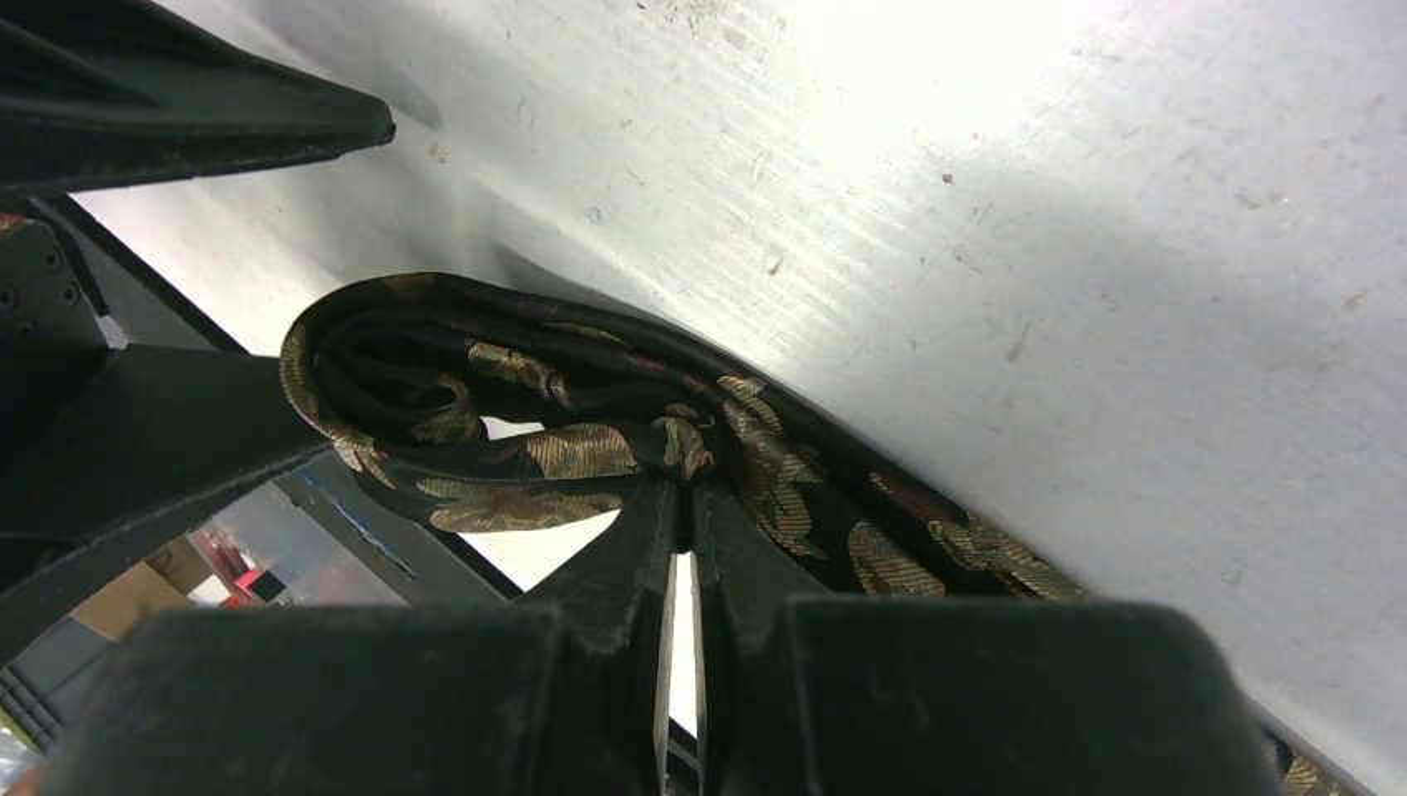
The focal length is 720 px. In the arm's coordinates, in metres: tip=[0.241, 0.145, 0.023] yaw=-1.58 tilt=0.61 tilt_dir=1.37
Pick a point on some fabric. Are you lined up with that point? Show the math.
Fabric: at (427, 352)
Where the gripper would land if lowered vertically: (716, 448)
Error right in the picture ≈ -0.053 m
Error up in the picture ≈ 0.022 m
Picture right, in the arm's axes = (cos(yaw), sin(yaw)) = (cos(-1.58), sin(-1.58)) = (-0.009, -1.000)
Picture up, in the arm's axes = (-sin(yaw), cos(yaw)) = (1.000, -0.009)
Move = error right · picture right + error up · picture up = -0.053 · (-0.009, -1.000) + 0.022 · (1.000, -0.009) = (0.022, 0.053) m
Target = tip + move = (0.241, 0.145) + (0.022, 0.053) = (0.263, 0.198) m
Length of the move = √(0.022² + 0.053²) = 0.057 m
Lined up (within 0.02 m)? 0.057 ≥ 0.02, so no
